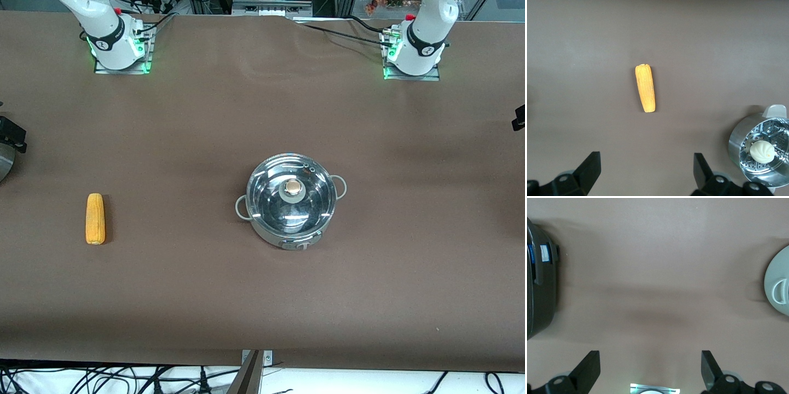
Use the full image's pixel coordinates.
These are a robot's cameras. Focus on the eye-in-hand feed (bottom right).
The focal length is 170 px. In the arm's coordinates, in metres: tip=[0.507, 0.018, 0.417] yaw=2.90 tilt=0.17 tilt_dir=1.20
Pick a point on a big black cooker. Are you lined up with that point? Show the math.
Big black cooker: pixel (533, 283)
Going straight down, the gripper lands at: (661, 276)
Offset right in the picture ≈ -0.318 m
Offset up in the picture ≈ 0.015 m (as if seen from straight overhead; perspective puts the point's pixel below the landing spot)
Picture right, in the arm's axes = (cos(yaw), sin(yaw)) = (cos(2.90), sin(2.90)) = (-0.971, 0.239)
Picture up, in the arm's axes = (-sin(yaw), cos(yaw)) = (-0.239, -0.971)
Move = offset right × picture right + offset up × picture up = -0.318 × (-0.971, 0.239) + 0.015 × (-0.239, -0.971) = (0.305, -0.091) m
New position = tip + move = (0.507, 0.018) + (0.305, -0.091) = (0.812, -0.073) m
Distance to move = √(0.305² + (-0.091)²) = 0.318 m
Lined up (within 0.02 m)? 0.318 ≥ 0.02, so no
